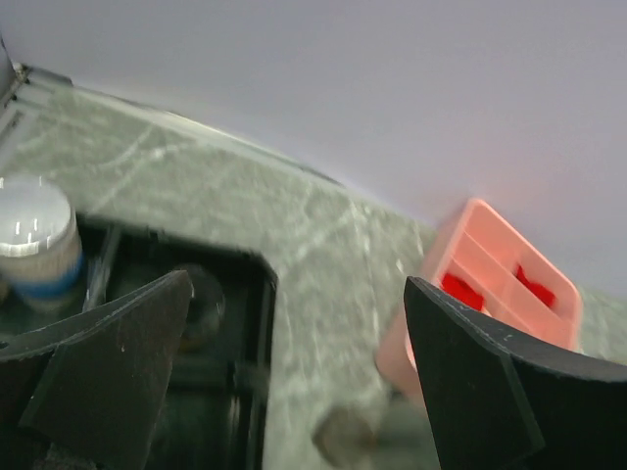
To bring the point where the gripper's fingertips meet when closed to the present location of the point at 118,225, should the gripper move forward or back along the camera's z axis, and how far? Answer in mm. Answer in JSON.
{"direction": "forward", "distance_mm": 192}

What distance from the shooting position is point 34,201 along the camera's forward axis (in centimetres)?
25.7

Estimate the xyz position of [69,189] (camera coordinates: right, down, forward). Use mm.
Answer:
(-268, -53, 419)

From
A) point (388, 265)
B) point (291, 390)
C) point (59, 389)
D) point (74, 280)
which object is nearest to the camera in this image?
point (59, 389)

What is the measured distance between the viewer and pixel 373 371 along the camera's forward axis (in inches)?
19.00

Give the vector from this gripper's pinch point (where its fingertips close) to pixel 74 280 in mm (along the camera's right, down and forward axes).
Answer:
(-197, 19, 176)

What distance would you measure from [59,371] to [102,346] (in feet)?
0.05

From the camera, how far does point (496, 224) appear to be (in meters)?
0.59

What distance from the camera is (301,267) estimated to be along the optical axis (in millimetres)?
502

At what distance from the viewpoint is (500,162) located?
0.51 metres

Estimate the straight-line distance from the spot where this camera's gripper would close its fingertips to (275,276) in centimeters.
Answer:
29.6

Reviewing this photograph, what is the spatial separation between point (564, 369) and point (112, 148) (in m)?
0.51

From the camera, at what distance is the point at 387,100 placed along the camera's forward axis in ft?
1.48

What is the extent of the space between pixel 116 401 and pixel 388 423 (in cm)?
42.8

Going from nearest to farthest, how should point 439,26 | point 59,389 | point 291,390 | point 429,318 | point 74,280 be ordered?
point 59,389
point 429,318
point 74,280
point 439,26
point 291,390

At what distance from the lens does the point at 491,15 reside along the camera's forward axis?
0.35 meters

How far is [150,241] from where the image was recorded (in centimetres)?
35.8

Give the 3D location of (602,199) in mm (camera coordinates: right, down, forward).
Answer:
(415, -55, 543)

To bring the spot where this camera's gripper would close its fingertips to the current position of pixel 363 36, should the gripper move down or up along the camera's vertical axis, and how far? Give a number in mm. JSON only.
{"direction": "up", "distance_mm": 222}

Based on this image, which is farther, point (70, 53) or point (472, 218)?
point (472, 218)

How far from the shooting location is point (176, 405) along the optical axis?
1.223ft

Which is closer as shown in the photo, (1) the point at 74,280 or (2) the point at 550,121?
(1) the point at 74,280

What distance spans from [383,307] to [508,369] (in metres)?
0.47

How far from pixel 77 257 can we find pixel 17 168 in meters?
0.18

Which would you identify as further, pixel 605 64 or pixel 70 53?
pixel 70 53

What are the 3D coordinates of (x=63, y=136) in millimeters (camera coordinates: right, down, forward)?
(-289, -117, 440)

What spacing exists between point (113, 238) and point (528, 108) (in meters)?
0.46
